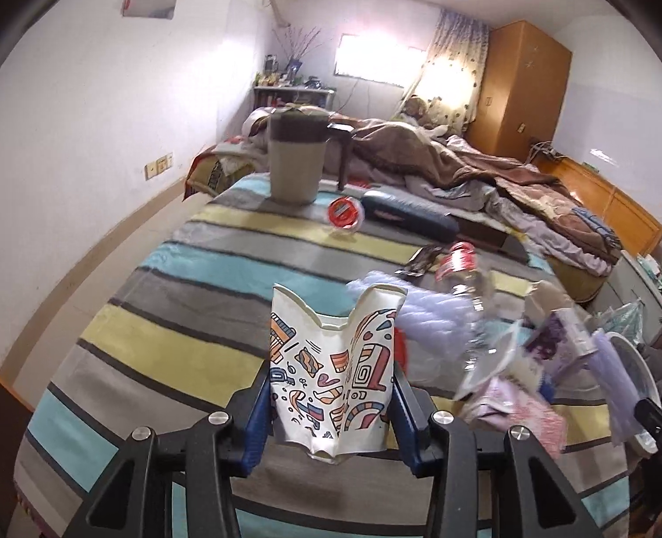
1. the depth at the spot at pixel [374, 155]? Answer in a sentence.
From where the picture was taken, the spot at pixel [374, 155] is about 82.0cm away.
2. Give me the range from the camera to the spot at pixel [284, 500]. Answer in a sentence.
The z-distance from the camera to the spot at pixel [284, 500] is 10.5cm.
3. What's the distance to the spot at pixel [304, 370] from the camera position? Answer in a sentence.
The distance from the camera to the spot at pixel [304, 370] is 9.9cm.
